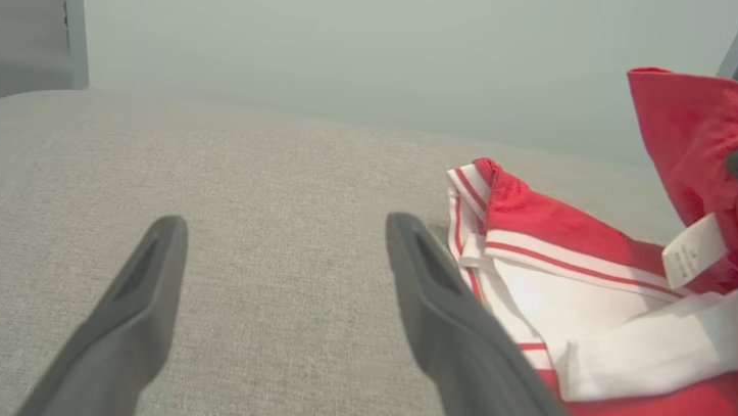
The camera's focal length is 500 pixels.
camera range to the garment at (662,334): 248 mm
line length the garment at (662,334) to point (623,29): 637 mm
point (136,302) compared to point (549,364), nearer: point (136,302)
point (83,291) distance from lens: 235 mm
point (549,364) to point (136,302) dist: 205 mm
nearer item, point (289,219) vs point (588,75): point (289,219)
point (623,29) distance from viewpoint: 754 mm
